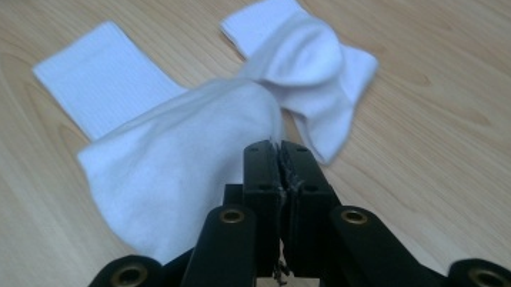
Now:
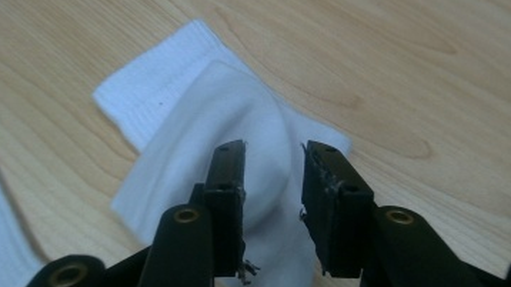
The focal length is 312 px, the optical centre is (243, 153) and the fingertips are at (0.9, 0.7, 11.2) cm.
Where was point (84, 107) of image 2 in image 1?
[211, 33]
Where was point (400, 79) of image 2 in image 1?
[412, 40]
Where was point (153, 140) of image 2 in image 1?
[255, 53]
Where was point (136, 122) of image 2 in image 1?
[245, 42]
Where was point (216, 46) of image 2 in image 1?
[295, 6]
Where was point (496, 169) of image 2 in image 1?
[469, 95]
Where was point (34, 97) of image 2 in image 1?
[180, 24]
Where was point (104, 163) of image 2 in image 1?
[223, 63]
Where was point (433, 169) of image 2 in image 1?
[428, 90]
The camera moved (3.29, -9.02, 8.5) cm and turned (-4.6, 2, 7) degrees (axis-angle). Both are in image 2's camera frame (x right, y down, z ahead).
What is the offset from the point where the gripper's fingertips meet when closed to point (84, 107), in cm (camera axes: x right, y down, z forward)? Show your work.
Match in image 1: (211, 33)
Lens distortion: small
With the camera's turn undone = (211, 33) rotated by (4.6, -2, -7) degrees = (182, 8)
Shift in y = 8 - 107 = -99 px
Pixels from centre = 8 - 153 = -145 px
Depth = (focal length * move down - pixels from centre * move ahead) / shift = (312 * (-9.02) - (-145) * 8.5) / (-99) = (-2814.24 - (-1232.5)) / (-99) = -1581.74 / (-99) = 16.0 cm
Right of the camera = (x - centre x) * depth / focal length = (84 - 243) * 16.0 / 312 = -8.2 cm
Down from the camera = (y - centre y) * depth / focal length = (107 - 153) * 16.0 / 312 = -2.4 cm
Offset = (right, down, depth) - fingertips = (-8.2, -2.4, 16.0) - (0.9, 0.7, 11.2) = (-9.1, -3.1, 4.8) cm
Between the fingers? no
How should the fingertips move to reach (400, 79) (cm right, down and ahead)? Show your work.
Match in image 1: (412, 40)
Lens distortion: small
With the camera's turn undone = (412, 40) rotated by (4.6, -2, -7) degrees = (387, -7)
Shift in y = -7 - 79 = -86 px
Pixels from centre = -7 - 153 = -160 px
Depth = (focal length * move down - pixels from centre * move ahead) / shift = (312 * (-9.02) - (-160) * 8.5) / (-86) = (-2814.24 - (-1360)) / (-86) = -1454.24 / (-86) = 16.9 cm
Right of the camera = (x - centre x) * depth / focal length = (400 - 243) * 16.9 / 312 = 8.5 cm
Down from the camera = (y - centre y) * depth / focal length = (79 - 153) * 16.9 / 312 = -4.0 cm
Offset = (right, down, depth) - fingertips = (8.5, -4.0, 16.9) - (0.9, 0.7, 11.2) = (7.6, -4.7, 5.7) cm
Between the fingers? no
